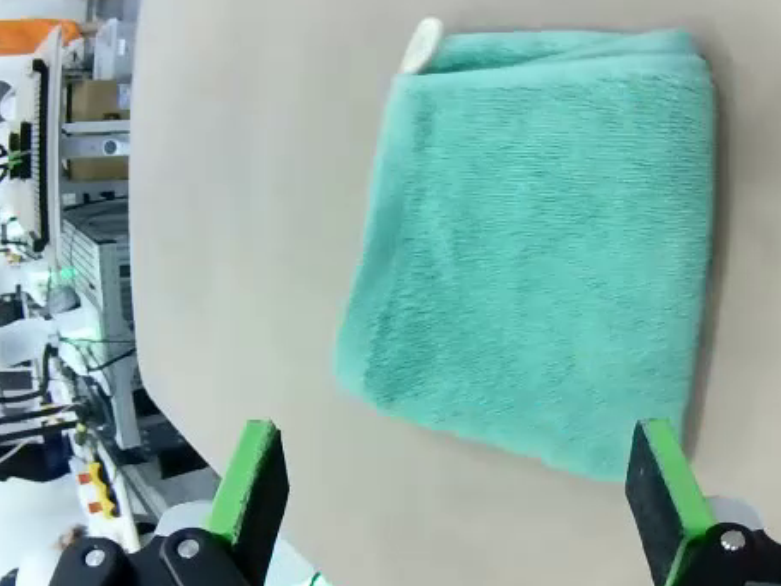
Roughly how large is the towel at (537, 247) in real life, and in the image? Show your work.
Physical size: about 19.4 cm
Opposite edges: (497, 447), (582, 32)
Size in pixels = sqrt((582 - 497)^2 + (447 - 32)^2) = 424 px
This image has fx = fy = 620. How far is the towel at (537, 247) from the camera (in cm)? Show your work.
Distance from the camera = focal length * physical size / size in pixels = 620 * 19.4 / 424 = 28.4 cm
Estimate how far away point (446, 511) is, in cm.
34.1
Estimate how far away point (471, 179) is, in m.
0.294
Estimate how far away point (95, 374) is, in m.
1.534
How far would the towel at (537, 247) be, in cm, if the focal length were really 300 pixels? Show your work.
Distance from the camera = focal length * physical size / size in pixels = 300 * 19.4 / 424 = 13.7 cm
